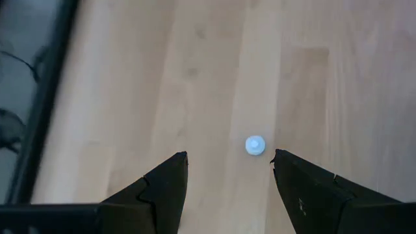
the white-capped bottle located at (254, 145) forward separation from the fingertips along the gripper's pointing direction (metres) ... 0.074
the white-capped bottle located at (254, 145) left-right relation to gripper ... right
